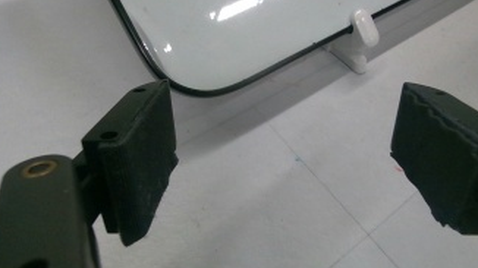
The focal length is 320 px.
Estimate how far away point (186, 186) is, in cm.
15.6
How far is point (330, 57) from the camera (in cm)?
21.2
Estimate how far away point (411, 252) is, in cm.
14.3
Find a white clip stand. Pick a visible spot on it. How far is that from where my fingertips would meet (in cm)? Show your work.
Where the fingertips would meet: pixel (279, 118), depth ≈ 10.8 cm
White clip stand: pixel (351, 47), depth ≈ 19.4 cm
Forward = object depth − fingertip depth = 19.4 − 10.8 = 8.6 cm
Right of the fingertips ≈ 4.8 cm
Down from the fingertips ≈ -4.7 cm
Distance = √(forward² + right² + down²) = √(8.6² + 4.8² + (-4.7)²) = 10.9 cm
